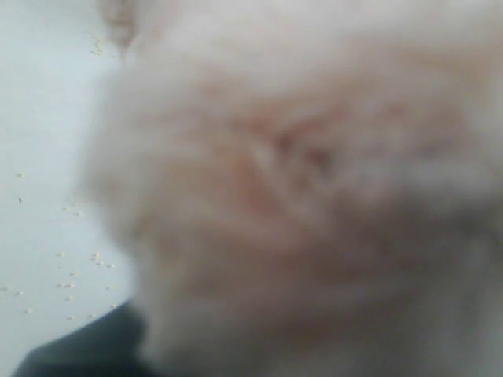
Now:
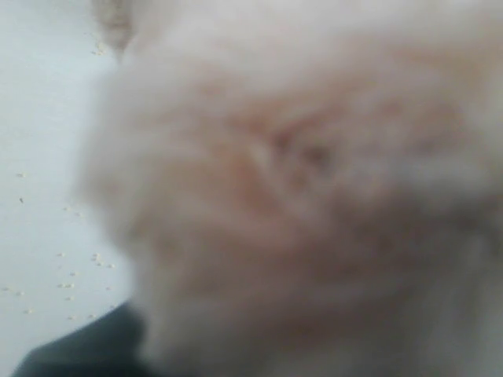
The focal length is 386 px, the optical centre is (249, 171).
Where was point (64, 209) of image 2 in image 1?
[64, 209]
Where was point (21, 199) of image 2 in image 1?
[20, 199]
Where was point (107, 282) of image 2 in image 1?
[106, 282]
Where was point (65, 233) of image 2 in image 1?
[64, 233]
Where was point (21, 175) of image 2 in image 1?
[20, 175]
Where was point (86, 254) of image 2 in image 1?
[85, 254]
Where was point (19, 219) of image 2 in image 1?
[18, 219]
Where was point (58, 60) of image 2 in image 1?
[58, 59]
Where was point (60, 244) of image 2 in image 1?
[59, 244]
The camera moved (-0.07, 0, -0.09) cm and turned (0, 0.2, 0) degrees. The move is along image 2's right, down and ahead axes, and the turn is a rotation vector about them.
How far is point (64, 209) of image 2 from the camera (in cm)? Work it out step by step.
Same point in image 1: (64, 209)
Lens distortion: small
With the camera's turn undone = (64, 209) rotated by (0, -0.2, 0) degrees = (62, 209)
Disparity in x = 62 − 64 = -2 px, too small to triangulate
Estimated depth ≈ 21.6 cm
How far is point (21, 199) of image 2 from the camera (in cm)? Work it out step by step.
Same point in image 1: (20, 199)
Lens distortion: small
With the camera's turn undone = (20, 199) rotated by (0, -0.2, 0) degrees = (18, 199)
Disparity in x = 18 − 21 = -3 px, too small to triangulate
Estimated depth ≈ 20.2 cm
